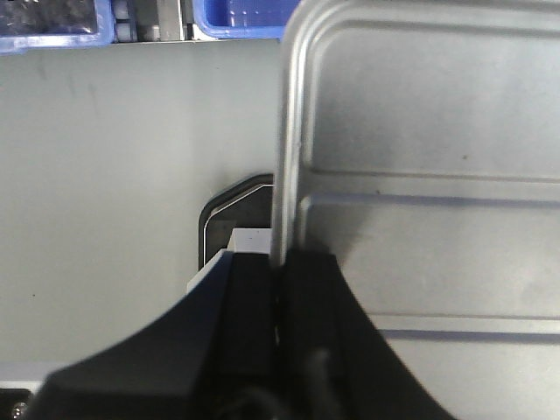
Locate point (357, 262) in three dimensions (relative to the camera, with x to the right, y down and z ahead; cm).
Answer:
(2.5, 2.1, 12.3)

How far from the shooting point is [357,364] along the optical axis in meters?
0.073

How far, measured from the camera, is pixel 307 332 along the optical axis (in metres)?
0.083

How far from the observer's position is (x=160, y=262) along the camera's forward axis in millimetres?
999

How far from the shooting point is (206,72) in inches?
38.60

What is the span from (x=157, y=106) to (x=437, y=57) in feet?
2.809

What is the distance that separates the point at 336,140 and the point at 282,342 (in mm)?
53

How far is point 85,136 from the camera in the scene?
0.894 metres

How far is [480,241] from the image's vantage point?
124 millimetres

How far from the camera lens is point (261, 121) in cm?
102.4

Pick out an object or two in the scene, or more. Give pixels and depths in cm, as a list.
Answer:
- silver tray (419, 131): 11.2 cm

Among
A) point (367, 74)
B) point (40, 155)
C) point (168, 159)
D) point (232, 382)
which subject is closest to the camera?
point (232, 382)

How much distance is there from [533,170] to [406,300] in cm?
5.0

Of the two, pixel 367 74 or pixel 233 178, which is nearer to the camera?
pixel 367 74

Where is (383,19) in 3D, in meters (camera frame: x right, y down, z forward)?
(0.030, -0.045, 0.113)

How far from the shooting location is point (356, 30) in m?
0.114

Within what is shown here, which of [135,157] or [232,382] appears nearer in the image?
[232,382]

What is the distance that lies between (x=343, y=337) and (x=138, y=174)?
86.0cm
